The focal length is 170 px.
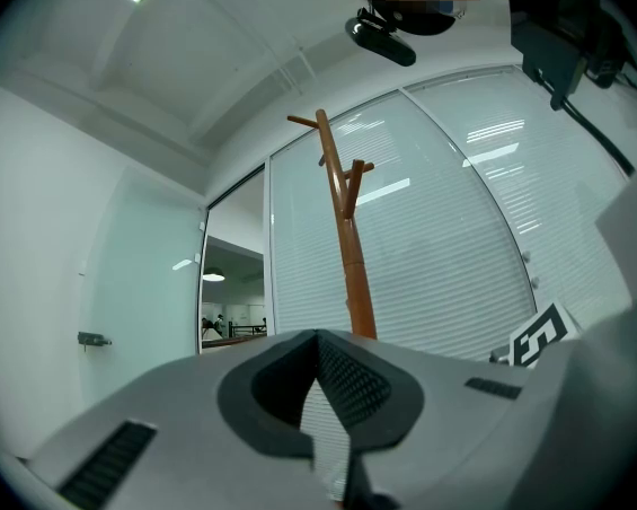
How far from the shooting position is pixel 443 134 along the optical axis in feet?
1.865

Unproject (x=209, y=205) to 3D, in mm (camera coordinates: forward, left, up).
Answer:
(1373, 1015, 452)

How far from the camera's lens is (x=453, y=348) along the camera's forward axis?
0.432 metres

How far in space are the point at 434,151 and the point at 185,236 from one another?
5.619 ft

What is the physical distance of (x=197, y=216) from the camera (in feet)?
4.263

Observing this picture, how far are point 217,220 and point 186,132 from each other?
1.097 meters

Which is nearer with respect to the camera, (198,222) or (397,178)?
(397,178)

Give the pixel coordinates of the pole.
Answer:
(350, 254)

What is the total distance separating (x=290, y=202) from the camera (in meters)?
0.893

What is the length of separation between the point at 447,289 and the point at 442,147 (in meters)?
0.592

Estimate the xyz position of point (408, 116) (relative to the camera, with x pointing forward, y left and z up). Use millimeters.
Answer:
(663, -469, 698)

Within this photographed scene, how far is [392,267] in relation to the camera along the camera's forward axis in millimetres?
586

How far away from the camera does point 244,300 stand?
308.1 centimetres

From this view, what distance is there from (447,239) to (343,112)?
0.930m

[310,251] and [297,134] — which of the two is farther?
[297,134]

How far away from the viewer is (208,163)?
1.555 meters

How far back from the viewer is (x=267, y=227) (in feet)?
3.031

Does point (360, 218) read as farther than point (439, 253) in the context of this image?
Yes
